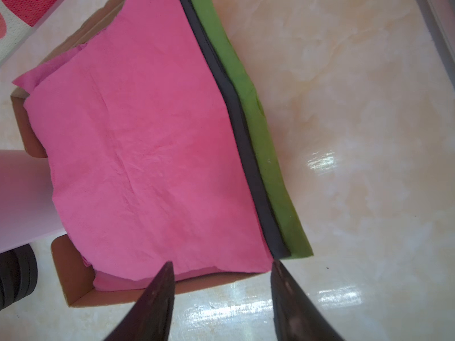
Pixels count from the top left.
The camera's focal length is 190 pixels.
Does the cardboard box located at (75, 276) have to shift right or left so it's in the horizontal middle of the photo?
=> Right.
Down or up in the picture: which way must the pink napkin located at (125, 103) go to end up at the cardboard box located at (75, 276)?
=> Down.
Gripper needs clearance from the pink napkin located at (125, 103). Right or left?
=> Right.
